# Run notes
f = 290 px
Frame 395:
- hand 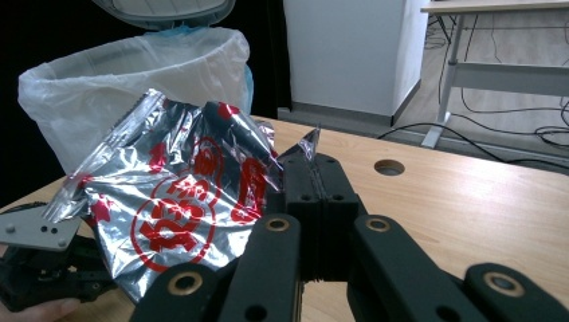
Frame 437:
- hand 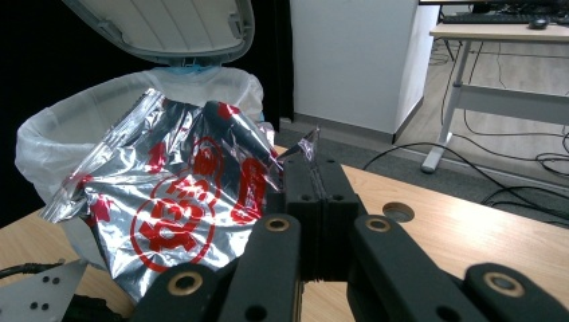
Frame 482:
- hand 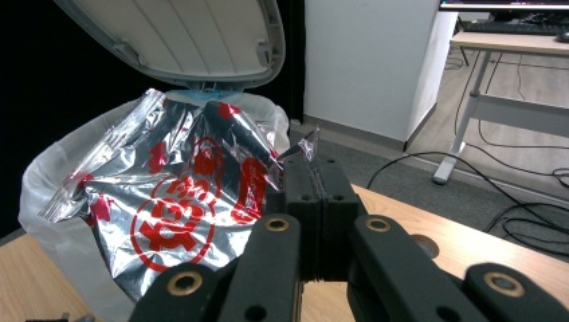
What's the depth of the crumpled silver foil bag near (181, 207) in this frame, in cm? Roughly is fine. around 13 cm
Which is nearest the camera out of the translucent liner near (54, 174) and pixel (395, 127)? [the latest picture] the translucent liner near (54, 174)
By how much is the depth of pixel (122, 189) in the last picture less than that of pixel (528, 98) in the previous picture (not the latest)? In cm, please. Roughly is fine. 135 cm
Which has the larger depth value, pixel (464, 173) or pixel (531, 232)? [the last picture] pixel (464, 173)
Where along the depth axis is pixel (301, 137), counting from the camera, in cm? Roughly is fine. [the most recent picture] around 204 cm
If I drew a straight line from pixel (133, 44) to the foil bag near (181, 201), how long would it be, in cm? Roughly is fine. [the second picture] around 31 cm
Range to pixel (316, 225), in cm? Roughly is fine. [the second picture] around 8 cm
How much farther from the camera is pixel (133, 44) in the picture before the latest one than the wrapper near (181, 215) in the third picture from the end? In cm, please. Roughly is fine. 23 cm
